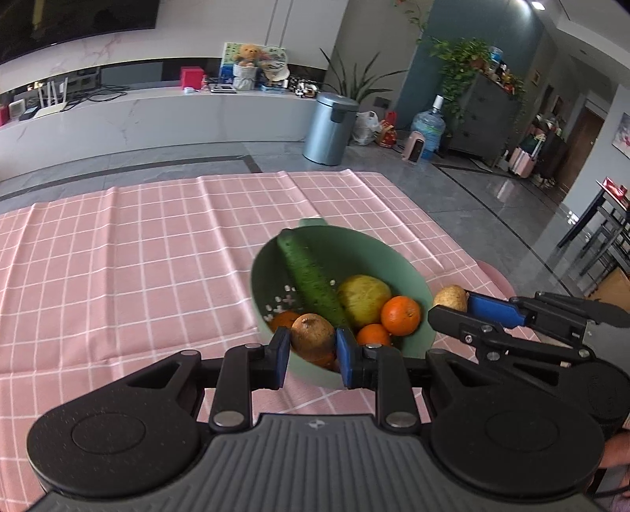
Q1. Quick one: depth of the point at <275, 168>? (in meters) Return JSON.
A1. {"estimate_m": 1.469}

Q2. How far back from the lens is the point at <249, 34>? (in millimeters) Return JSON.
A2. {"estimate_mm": 1336}

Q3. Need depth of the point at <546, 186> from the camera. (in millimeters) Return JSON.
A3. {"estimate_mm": 3696}

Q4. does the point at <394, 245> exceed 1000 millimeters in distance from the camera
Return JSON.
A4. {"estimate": false}

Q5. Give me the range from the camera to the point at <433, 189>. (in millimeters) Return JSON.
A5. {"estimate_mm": 1836}

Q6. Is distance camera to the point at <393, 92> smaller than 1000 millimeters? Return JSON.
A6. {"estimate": false}

